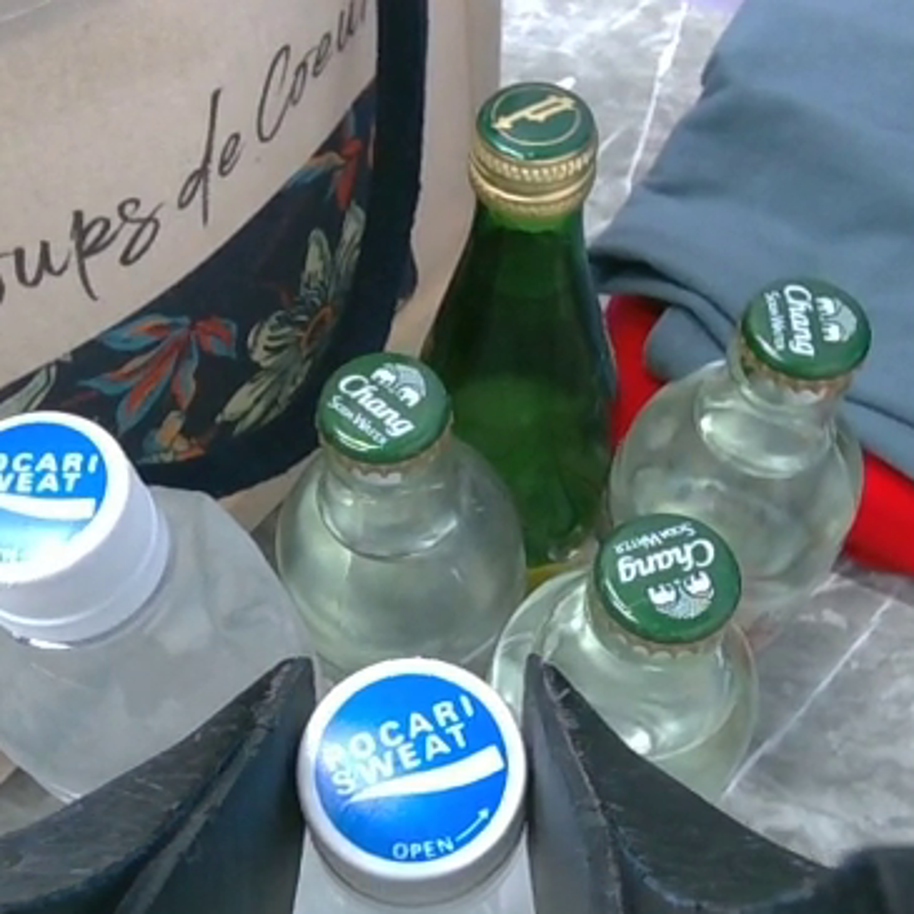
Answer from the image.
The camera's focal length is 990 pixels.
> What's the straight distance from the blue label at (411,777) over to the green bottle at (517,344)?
Roughly 15.6 centimetres.
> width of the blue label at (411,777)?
Roughly 2.4 centimetres.
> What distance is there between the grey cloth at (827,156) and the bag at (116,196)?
Roughly 29.7 centimetres.
